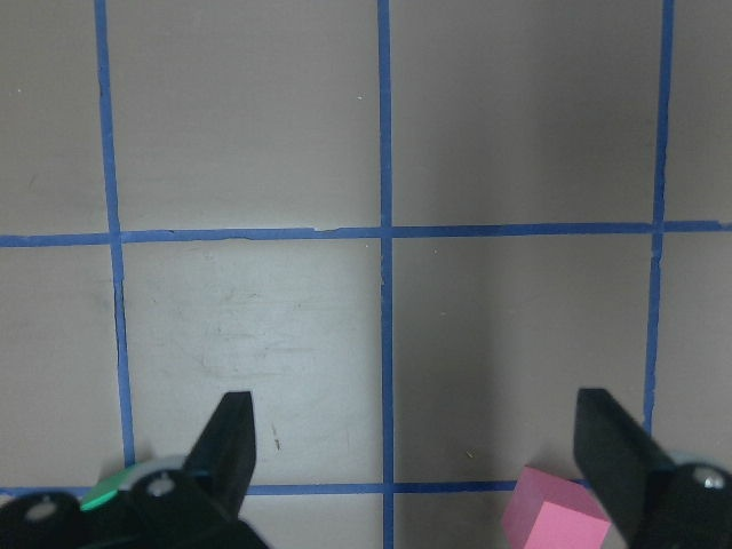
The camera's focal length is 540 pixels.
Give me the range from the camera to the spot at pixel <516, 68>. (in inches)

About 18.0 in from the camera.

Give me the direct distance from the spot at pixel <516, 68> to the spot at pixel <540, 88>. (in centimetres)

approx 2.7 cm

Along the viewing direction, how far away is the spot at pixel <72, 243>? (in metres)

Somewhere near 0.474 m.

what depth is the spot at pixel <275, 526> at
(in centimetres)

Roughly 50.5 cm from the viewpoint.

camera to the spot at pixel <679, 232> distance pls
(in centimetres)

47.5 cm or so.

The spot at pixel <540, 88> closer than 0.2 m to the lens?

nope

